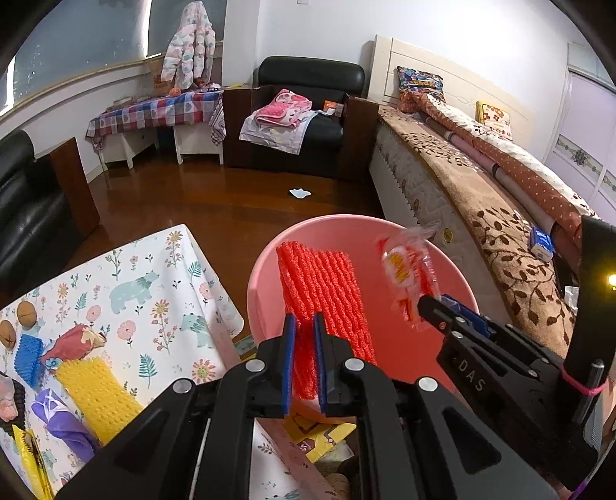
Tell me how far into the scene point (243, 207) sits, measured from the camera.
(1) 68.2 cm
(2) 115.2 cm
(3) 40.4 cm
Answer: 2
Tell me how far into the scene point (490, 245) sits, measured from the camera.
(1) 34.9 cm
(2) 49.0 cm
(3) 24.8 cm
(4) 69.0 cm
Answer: 1
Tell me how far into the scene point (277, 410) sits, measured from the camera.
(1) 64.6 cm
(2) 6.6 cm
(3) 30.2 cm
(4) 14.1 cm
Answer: 2
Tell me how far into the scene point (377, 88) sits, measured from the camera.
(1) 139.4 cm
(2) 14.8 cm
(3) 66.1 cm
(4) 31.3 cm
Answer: 1
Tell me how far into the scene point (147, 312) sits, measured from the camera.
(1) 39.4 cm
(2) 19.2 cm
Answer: 2
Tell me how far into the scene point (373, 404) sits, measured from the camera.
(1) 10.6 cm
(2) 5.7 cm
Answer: 2
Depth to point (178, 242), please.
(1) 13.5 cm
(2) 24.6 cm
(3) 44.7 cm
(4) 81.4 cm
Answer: 2
